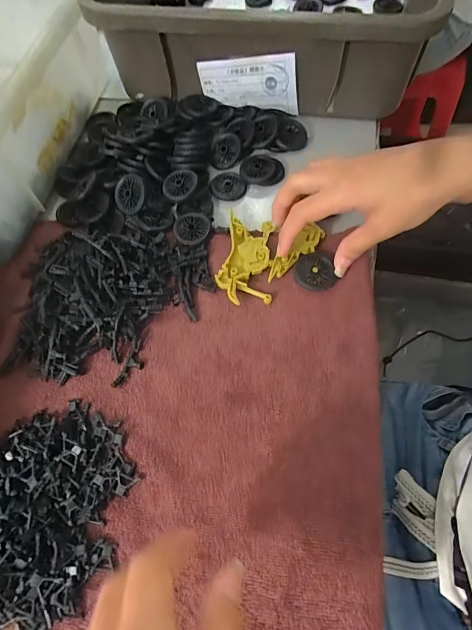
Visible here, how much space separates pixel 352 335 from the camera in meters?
0.297

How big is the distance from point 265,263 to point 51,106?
29.0 cm

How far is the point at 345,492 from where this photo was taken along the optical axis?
0.238m

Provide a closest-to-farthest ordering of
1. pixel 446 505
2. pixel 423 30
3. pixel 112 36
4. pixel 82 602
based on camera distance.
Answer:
pixel 82 602 → pixel 446 505 → pixel 423 30 → pixel 112 36

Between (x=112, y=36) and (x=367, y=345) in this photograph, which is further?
(x=112, y=36)

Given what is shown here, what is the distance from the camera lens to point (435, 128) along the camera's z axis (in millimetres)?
1289

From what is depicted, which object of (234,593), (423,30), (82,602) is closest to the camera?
(234,593)

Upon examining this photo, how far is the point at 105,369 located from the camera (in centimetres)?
30.5

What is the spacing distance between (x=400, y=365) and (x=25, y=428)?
3.093ft

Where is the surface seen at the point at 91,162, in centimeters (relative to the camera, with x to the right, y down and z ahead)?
(-15.7, -15.9, 41.3)

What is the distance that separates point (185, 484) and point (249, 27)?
418mm

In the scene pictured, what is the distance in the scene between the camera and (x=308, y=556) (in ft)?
0.727

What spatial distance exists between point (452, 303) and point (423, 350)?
0.465ft

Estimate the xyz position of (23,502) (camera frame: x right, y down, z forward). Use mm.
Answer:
(-148, 133, 232)

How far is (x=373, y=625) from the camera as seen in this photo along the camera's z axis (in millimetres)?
196

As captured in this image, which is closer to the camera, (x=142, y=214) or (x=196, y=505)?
(x=196, y=505)

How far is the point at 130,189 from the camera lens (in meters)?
0.374

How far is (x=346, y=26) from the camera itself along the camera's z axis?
355 millimetres

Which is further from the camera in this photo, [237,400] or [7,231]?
[7,231]

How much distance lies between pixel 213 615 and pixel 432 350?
0.961 m

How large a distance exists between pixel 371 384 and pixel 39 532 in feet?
0.875

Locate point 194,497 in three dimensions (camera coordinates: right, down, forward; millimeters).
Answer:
(-30, 139, 245)

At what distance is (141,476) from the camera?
0.254m
